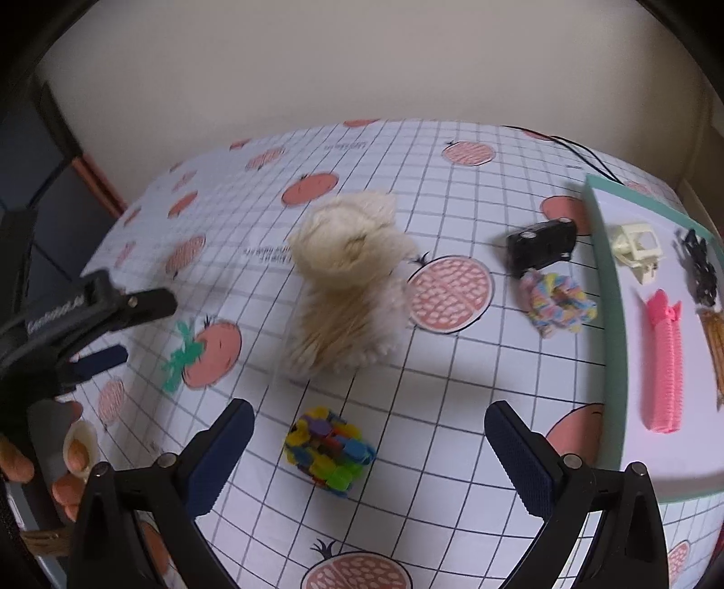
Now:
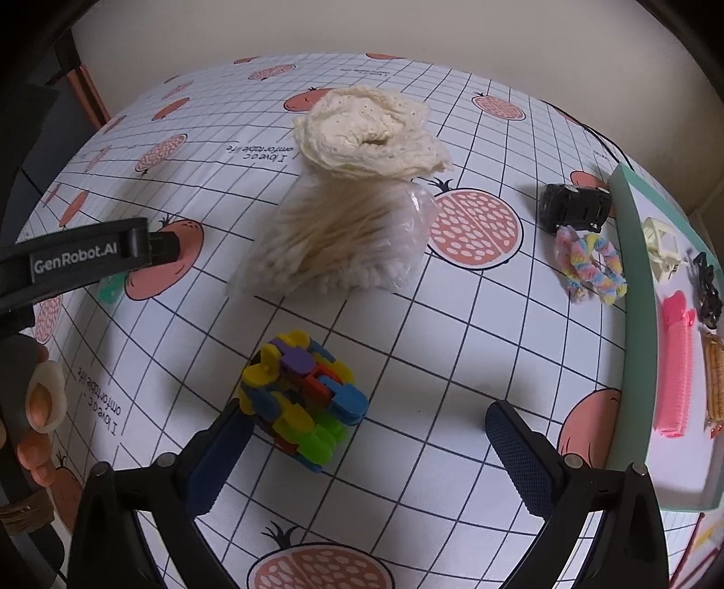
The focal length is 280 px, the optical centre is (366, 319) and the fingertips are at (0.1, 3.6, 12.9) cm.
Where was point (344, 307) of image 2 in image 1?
[353, 382]
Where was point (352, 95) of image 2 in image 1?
[329, 207]
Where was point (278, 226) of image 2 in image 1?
[295, 331]
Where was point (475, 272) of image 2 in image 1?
[452, 334]
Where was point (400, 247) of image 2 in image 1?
[385, 333]
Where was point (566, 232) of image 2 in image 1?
[528, 278]
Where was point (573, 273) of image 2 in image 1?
[537, 315]
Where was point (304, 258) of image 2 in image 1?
[317, 353]
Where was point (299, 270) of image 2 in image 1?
[316, 362]
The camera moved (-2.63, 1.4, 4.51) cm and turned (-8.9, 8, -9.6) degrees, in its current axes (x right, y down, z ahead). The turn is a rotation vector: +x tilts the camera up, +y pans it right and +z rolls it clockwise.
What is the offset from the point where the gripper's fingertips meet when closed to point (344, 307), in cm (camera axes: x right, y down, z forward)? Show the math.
Same point in image 1: (353, 382)
Lens distortion: small
Without the rotation = (353, 382) rotated by (8.9, -8, 9.6) degrees = (307, 332)
Parallax in x = 307 - 344 = -37 px
Pixels from centre = 307 - 366 = -59 px
Depth = (focal length · move right - pixels from centre · move ahead) / parallax = (280 · (-2.63) - (-59) · 4.51) / (-37) = (-736.4 - (-266.09)) / (-37) = -470.31 / (-37) = 12.7 cm
Right of the camera = (x - centre x) · depth / focal length = (344 - 366) · 12.7 / 280 = -1.0 cm
Down from the camera = (y - centre y) · depth / focal length = (307 - 319) · 12.7 / 280 = -0.5 cm
From the fingertips = (right, down, depth) - fingertips = (-1.0, -0.5, 12.7) - (0.1, 3.6, 12.9) = (-1.1, -4.1, -0.2) cm
Between the fingers? no
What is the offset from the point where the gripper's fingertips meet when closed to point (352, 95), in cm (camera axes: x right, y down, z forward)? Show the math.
Same point in image 1: (329, 207)
Lens distortion: too large to triangulate
Estimated depth ≈ 11.5 cm
Right of the camera ≈ -0.8 cm
Down from the camera ≈ -12.1 cm
From the fingertips = (right, down, depth) - fingertips = (-0.8, -12.1, 11.5) - (0.1, 3.6, 12.9) = (-0.9, -15.7, -1.4) cm
Between the fingers? no
